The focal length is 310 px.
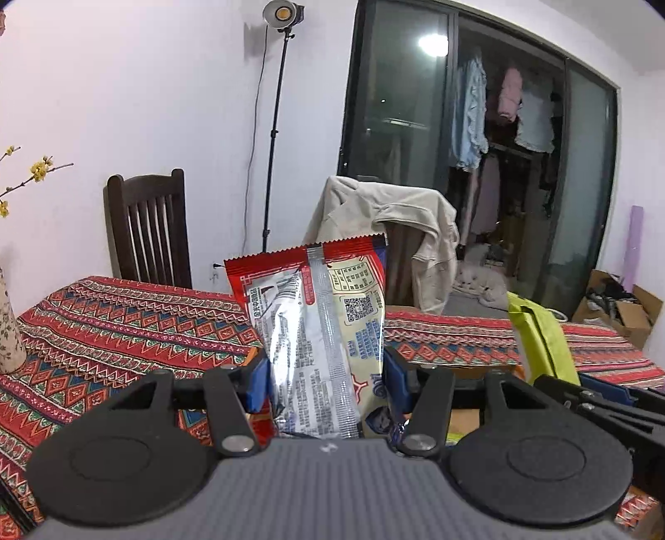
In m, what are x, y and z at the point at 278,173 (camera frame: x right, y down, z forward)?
(-0.283, -0.569, 1.638)

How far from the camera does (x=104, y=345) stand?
0.369 m

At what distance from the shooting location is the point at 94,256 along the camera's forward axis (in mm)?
603

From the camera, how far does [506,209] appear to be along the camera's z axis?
3.276 m

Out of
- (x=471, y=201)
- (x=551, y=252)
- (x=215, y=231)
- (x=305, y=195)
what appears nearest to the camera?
(x=215, y=231)

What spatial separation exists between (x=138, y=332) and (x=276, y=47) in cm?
165.3

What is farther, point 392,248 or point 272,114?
point 272,114

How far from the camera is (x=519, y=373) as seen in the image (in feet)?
1.050

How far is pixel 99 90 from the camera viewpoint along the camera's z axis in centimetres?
47.7

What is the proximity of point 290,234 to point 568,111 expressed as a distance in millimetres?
2270

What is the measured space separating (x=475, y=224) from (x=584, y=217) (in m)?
1.263

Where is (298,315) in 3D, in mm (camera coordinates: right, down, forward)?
(-15, 19, 151)

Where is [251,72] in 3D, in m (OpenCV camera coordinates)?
(-0.423, -1.107, 1.379)

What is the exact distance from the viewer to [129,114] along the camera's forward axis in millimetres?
624

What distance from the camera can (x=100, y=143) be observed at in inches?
21.48

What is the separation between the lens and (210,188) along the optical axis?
124.3 centimetres

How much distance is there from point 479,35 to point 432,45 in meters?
0.610

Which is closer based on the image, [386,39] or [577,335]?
[577,335]

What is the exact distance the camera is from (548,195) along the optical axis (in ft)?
9.201

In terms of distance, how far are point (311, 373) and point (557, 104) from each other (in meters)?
3.364

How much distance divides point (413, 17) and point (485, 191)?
197.2 cm

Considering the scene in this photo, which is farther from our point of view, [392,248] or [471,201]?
[471,201]

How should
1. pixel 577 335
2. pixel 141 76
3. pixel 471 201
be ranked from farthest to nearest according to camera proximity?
pixel 471 201 > pixel 141 76 > pixel 577 335
